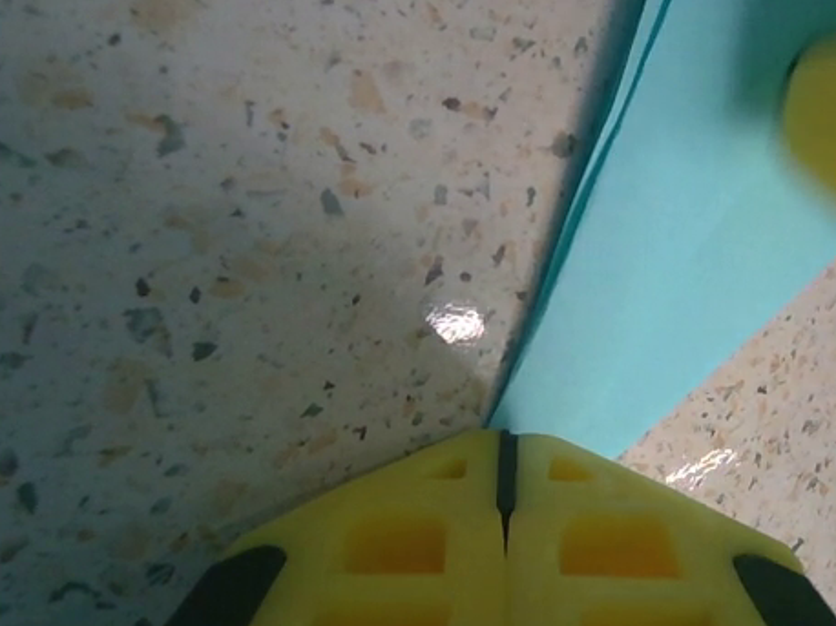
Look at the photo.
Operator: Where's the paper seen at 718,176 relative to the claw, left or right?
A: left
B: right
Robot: B
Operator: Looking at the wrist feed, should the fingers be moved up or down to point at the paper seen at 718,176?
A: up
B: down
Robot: A
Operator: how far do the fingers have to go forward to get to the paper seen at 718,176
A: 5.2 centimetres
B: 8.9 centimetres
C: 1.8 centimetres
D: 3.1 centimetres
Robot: D
